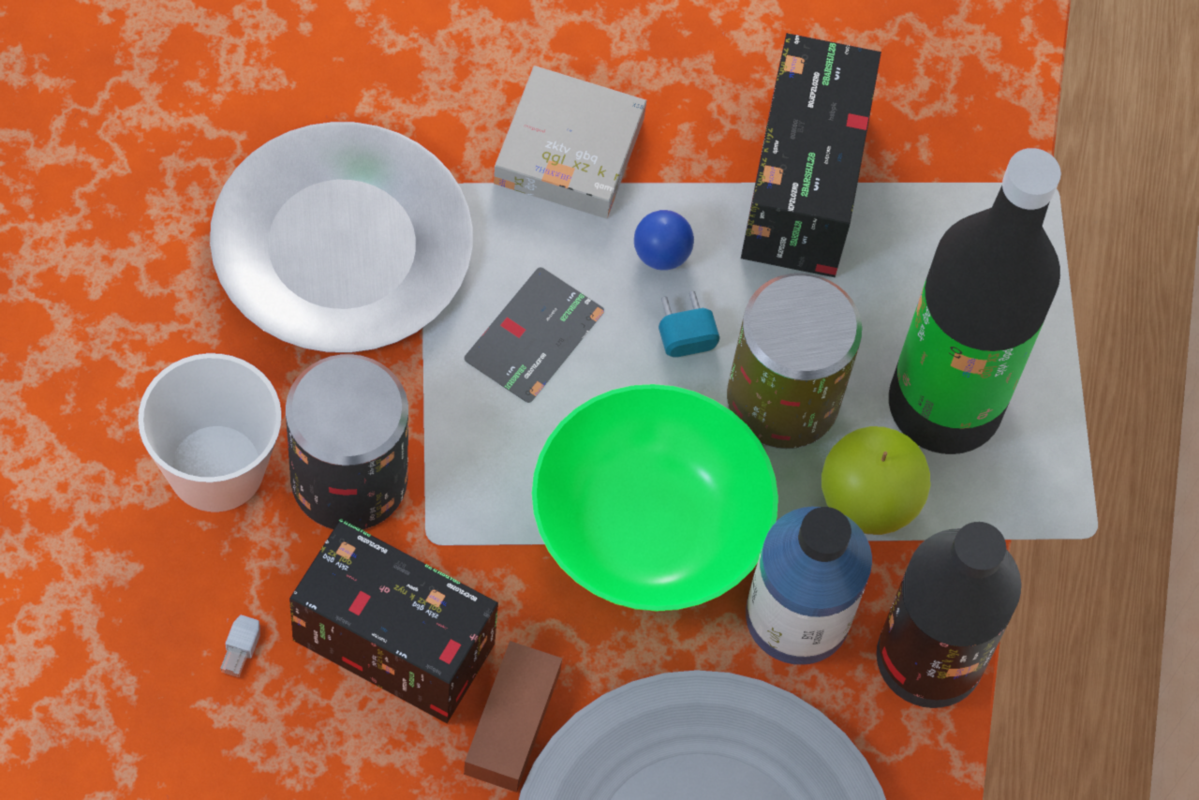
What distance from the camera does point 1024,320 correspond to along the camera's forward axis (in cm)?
180.1

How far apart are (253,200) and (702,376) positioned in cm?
31.7

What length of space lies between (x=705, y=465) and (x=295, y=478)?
0.859 ft

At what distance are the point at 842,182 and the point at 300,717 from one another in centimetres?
48.7

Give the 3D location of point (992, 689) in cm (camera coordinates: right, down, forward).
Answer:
(24.5, 18.1, 189.9)

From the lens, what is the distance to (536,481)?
6.198ft

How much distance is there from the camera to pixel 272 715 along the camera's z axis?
186.2 cm

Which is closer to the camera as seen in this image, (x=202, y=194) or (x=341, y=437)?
(x=341, y=437)

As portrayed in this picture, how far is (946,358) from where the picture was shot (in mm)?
1856

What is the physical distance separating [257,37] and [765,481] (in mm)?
478

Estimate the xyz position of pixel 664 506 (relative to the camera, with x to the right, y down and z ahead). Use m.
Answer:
(0.041, 0.068, 1.934)

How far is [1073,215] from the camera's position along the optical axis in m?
2.948

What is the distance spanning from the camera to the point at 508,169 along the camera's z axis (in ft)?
6.589

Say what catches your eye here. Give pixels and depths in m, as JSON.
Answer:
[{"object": "card", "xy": [534, 334], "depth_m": 1.984}, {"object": "plate", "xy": [341, 237], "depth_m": 2.002}]

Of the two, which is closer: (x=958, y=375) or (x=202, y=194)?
(x=958, y=375)

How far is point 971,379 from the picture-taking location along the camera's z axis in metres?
1.867

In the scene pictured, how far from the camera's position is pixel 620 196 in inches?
80.06
